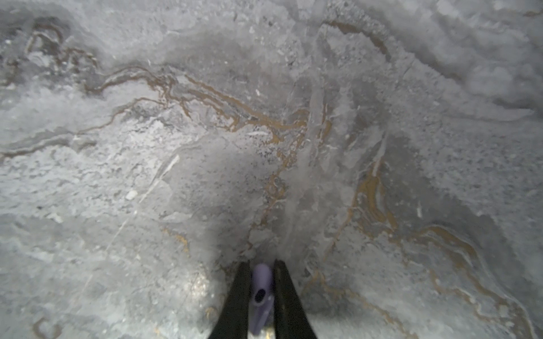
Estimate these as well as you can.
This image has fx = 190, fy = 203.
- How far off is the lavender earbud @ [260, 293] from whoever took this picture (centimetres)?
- 9.1 centimetres.
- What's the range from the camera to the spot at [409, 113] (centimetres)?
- 9.9 centimetres.
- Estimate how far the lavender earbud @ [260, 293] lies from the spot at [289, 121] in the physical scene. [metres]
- 0.081 metres.
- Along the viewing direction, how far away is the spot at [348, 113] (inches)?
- 3.9 inches.
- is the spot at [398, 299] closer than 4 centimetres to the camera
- Nope.
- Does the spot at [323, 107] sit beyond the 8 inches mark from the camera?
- Nope.
